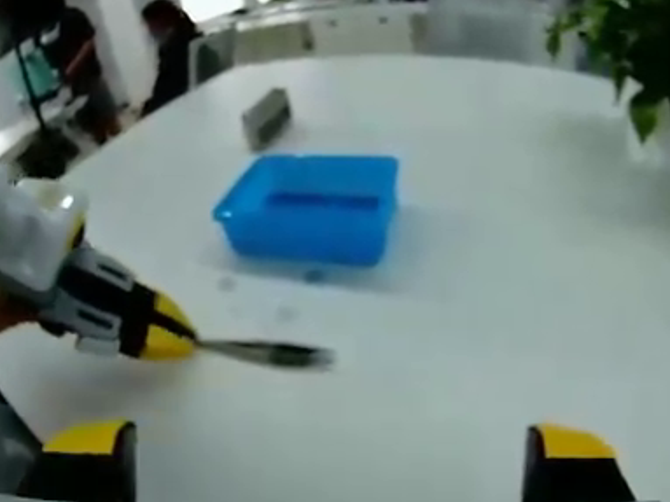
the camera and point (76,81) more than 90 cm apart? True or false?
True.
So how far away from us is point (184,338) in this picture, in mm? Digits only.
280
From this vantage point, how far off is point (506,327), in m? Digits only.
0.268
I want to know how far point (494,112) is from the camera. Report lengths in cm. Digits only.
58.5
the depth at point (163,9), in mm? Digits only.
1525
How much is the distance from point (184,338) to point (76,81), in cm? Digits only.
252.0
